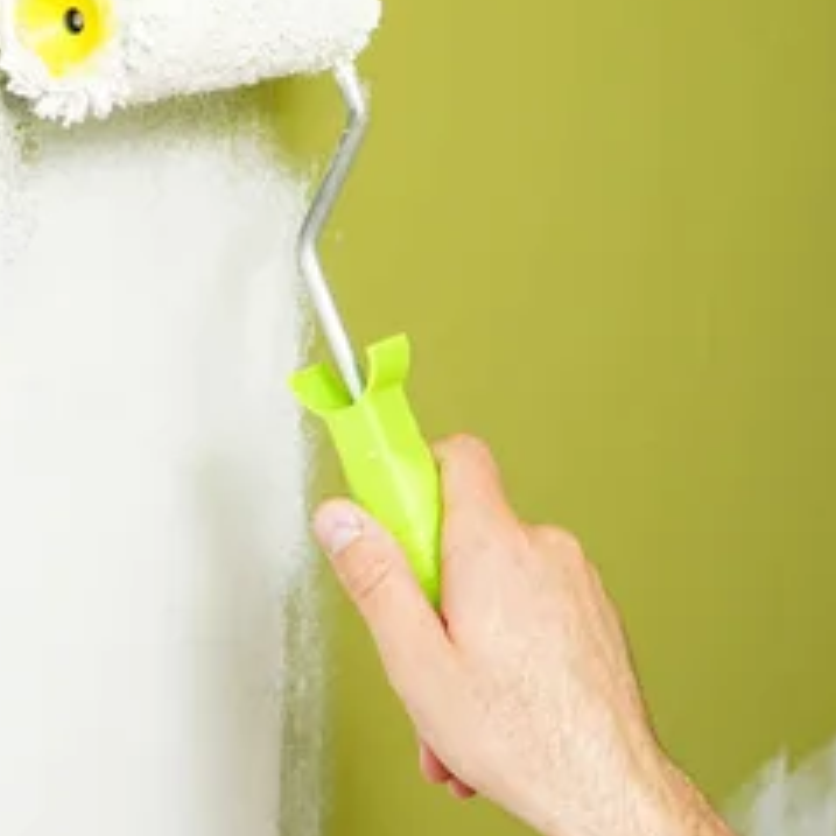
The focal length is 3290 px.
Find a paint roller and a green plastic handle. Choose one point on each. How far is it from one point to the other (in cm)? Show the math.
Paint roller: pixel (222, 43), depth ≈ 108.2 cm
Green plastic handle: pixel (383, 449), depth ≈ 113.7 cm
Difference across the image ≈ 14.8 cm
Depth difference = 113.7 − 108.2 = 5.5 cm
Distance = √(difference across the image² + depth difference²) = √(14.8² + 5.5²) = 15.8 cm
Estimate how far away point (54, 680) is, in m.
1.166
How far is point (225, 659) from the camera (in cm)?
122.5
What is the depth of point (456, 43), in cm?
128.3
